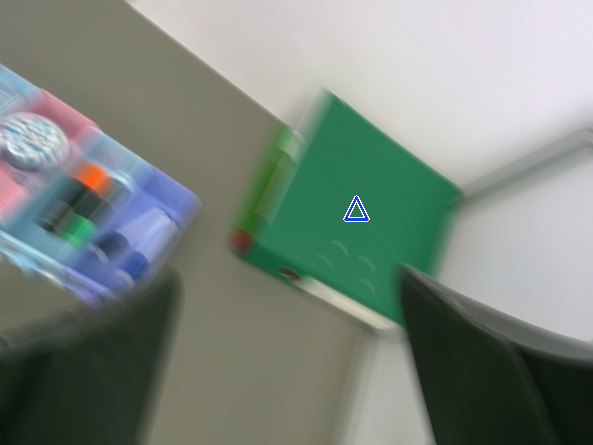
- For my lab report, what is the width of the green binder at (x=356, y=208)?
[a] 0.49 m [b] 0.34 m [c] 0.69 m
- b
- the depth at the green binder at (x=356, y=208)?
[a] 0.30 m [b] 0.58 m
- b
